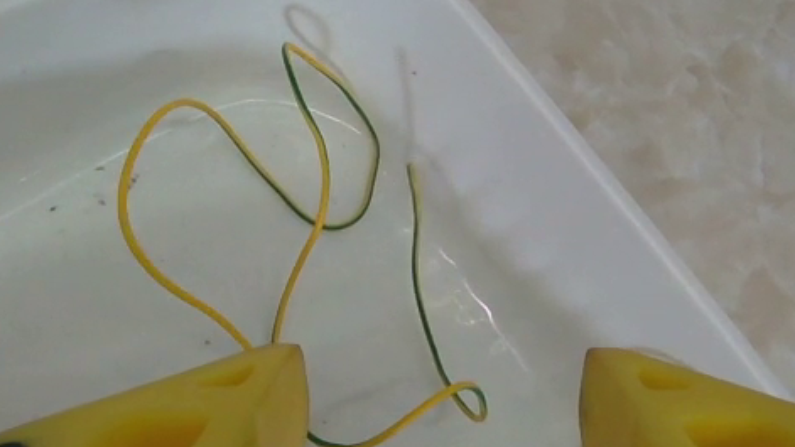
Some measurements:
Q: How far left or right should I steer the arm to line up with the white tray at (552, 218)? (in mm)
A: Right: 30mm.
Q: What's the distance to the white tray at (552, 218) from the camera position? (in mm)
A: 182mm.
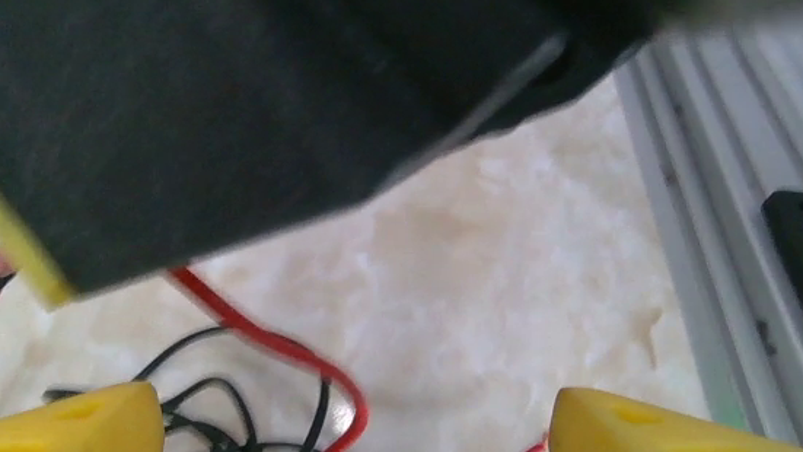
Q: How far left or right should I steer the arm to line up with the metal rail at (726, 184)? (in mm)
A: Right: 191mm.
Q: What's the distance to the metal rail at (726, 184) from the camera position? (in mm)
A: 293mm.
